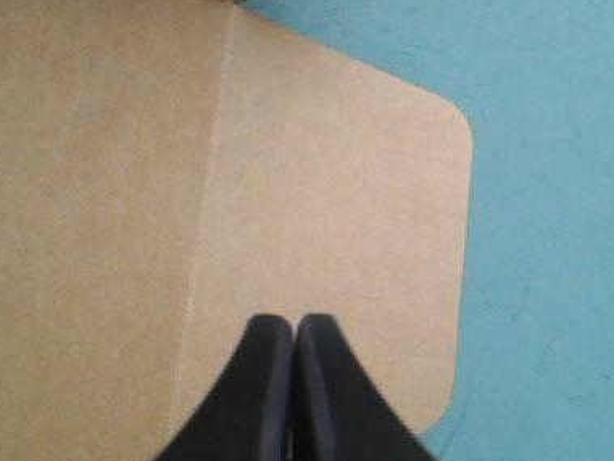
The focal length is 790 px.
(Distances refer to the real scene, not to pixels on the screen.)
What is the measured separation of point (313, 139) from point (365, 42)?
0.062 m

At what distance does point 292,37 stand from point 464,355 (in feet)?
0.548

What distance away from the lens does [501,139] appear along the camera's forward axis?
37.6 cm

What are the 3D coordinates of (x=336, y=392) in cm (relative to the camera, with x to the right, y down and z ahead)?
(0.3, 1.9, 9.6)

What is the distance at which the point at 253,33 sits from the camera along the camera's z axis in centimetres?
37.6

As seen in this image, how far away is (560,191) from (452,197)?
1.99 inches

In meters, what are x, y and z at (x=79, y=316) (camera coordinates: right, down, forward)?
(-0.092, 0.035, 0.324)

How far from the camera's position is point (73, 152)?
0.340m

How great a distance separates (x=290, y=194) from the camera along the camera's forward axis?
353mm

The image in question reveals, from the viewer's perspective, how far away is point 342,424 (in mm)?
89

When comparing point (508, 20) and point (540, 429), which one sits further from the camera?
point (508, 20)

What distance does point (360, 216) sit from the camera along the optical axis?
35.4 cm

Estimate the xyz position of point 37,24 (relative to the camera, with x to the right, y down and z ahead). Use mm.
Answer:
(-122, -93, 352)

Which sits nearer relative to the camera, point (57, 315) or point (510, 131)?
point (57, 315)

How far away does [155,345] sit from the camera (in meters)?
0.326

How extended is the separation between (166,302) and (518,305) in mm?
149

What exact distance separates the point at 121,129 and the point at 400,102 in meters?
0.131

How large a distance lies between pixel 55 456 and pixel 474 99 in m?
0.242

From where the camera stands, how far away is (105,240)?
333 millimetres

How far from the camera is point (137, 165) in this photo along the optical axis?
34.3 cm
